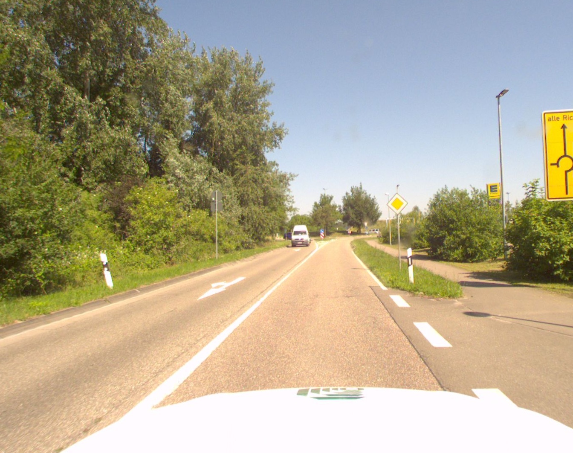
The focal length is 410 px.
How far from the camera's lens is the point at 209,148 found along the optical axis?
40.5 m

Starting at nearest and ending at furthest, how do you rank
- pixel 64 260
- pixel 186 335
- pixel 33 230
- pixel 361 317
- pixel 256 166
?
pixel 186 335, pixel 361 317, pixel 33 230, pixel 64 260, pixel 256 166

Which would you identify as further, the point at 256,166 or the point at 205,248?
the point at 256,166

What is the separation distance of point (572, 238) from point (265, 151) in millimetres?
34183

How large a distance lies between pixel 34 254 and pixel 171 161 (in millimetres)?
20255

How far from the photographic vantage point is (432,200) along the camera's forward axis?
74.3 ft

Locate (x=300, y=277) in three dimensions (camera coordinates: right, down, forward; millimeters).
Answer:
(531, 1675, 13563)

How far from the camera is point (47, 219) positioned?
11.8 meters

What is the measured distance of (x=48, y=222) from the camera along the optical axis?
11.8 m

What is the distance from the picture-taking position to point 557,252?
446 inches

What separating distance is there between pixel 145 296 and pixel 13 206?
13.3ft

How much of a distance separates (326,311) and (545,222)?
818 centimetres

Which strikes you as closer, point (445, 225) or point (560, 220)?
point (560, 220)

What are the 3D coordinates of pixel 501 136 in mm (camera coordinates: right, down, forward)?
(10487, -4322, 19233)

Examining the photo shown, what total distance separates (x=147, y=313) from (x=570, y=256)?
11.9 meters

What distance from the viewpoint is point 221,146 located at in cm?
3856

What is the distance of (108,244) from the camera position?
23915 mm

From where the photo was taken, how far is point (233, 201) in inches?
1342

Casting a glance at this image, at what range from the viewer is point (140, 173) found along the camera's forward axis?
1183 inches

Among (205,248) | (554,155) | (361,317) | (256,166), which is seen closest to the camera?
(361,317)

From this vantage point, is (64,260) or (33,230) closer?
(33,230)

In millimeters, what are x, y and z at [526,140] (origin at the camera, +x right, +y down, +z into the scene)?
(6106, -2155, 9960)

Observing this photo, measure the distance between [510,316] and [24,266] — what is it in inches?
469
